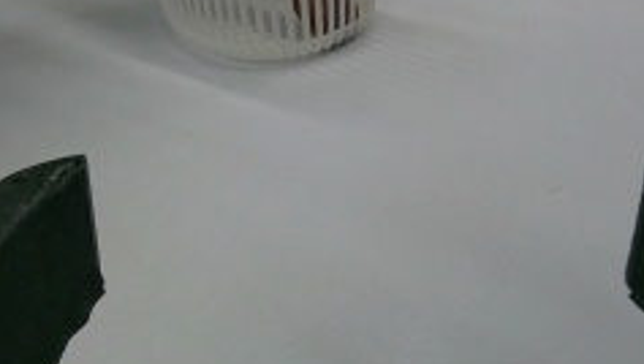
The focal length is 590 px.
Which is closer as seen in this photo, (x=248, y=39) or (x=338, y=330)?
(x=338, y=330)

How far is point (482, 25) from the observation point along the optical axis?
0.316 metres

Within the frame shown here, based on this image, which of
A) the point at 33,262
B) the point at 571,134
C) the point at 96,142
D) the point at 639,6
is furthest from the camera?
the point at 639,6

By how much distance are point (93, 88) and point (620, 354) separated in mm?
260

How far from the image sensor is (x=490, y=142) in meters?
0.245

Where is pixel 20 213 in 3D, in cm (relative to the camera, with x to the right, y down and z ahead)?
(-3.8, 0.4, 7.4)

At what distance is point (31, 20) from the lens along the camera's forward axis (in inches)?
14.49

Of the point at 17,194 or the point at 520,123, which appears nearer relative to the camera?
the point at 17,194

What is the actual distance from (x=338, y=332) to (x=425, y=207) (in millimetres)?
61

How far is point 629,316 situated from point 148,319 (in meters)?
0.149

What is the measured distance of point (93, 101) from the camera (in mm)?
291

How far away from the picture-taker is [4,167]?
0.259 metres

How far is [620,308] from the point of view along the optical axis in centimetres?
18.3

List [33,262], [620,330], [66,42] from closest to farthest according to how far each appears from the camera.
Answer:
[33,262]
[620,330]
[66,42]

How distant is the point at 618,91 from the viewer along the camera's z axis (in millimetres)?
264

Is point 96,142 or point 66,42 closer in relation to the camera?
point 96,142

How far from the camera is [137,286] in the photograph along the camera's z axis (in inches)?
8.04

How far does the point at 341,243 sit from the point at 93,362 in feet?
0.291

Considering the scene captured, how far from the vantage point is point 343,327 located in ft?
0.611

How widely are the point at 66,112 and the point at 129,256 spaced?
11.0cm

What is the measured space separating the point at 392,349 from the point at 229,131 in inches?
5.04

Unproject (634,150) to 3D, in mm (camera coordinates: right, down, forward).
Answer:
(123, -13, 234)

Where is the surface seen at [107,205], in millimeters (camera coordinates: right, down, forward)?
(-86, 9, 235)
